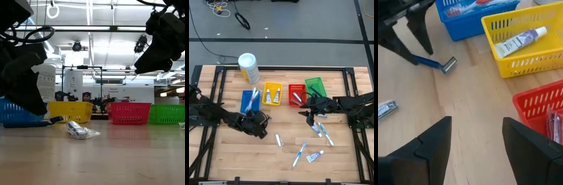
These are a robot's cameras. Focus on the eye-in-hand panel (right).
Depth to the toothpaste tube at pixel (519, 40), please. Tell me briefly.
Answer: Roughly 318 mm from the viewpoint.
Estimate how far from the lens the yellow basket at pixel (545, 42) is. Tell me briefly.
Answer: The camera is 330 mm from the yellow basket at pixel (545, 42).
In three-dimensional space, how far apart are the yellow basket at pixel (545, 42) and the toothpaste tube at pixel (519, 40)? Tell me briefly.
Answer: Estimated: 54 mm.
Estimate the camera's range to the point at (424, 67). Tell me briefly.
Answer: It's about 328 mm away.
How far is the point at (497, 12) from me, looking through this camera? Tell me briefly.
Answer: 327 mm.
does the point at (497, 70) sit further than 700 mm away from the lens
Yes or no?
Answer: no
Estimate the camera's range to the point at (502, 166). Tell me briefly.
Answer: I'd say 215 mm.
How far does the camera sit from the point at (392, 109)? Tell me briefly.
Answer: Estimated at 269 mm.
